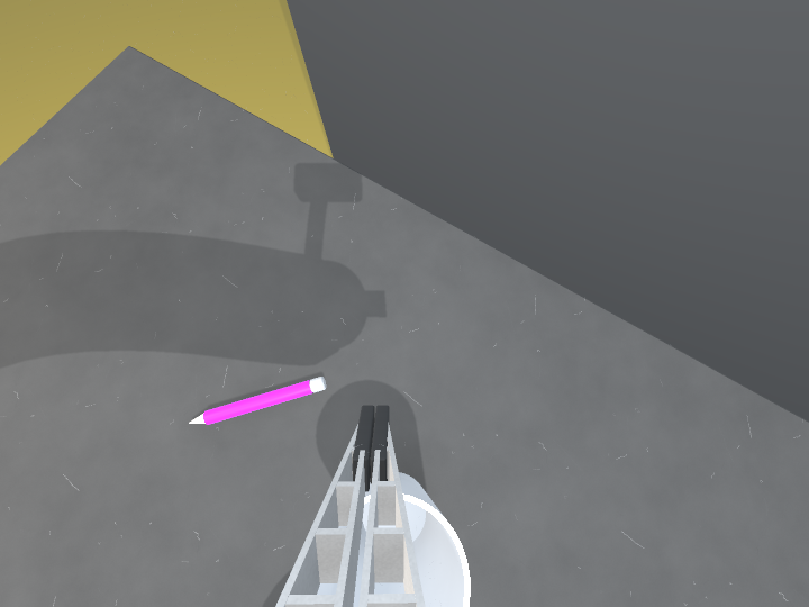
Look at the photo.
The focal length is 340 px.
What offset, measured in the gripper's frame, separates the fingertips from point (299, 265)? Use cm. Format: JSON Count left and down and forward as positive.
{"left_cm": 8.7, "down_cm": -2.5, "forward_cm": 20.5}

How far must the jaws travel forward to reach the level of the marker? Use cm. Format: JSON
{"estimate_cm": 12.7}

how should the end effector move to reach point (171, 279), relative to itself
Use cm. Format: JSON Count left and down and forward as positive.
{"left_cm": 20.8, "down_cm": -1.3, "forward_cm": 19.8}

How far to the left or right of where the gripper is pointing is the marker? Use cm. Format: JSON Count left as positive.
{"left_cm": 10.6}

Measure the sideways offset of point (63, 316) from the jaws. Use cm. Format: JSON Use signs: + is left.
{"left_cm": 30.1}

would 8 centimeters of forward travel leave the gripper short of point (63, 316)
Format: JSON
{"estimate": true}

